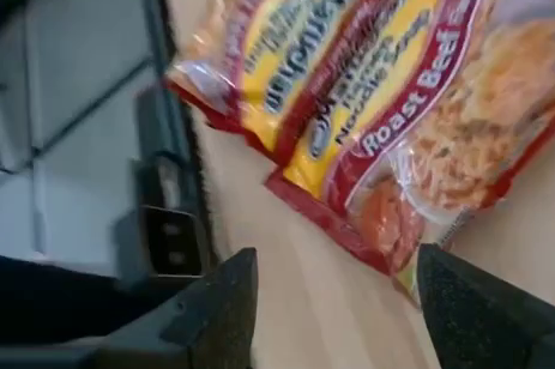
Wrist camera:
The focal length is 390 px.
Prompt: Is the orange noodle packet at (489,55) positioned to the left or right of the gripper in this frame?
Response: right

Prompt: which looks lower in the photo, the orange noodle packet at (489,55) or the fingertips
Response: the fingertips

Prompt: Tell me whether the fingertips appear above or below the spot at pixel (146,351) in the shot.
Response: above

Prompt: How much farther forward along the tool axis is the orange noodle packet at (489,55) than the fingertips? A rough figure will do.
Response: approximately 6 cm

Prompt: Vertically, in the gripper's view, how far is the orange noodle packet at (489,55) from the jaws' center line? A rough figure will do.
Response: 6 cm up

